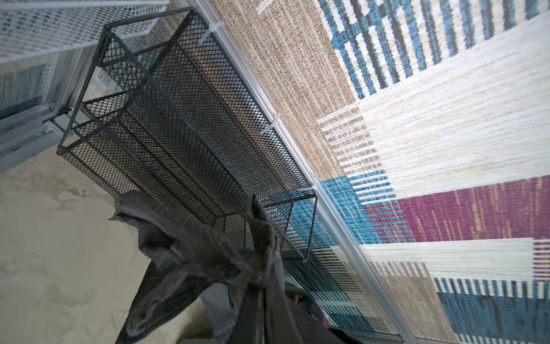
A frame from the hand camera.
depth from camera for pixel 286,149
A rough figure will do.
Approximately 0.32 meters.
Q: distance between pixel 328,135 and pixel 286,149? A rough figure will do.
Approximately 0.07 meters.
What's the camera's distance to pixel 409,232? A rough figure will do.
Approximately 0.40 meters.
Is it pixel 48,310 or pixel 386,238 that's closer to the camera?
Pixel 48,310.
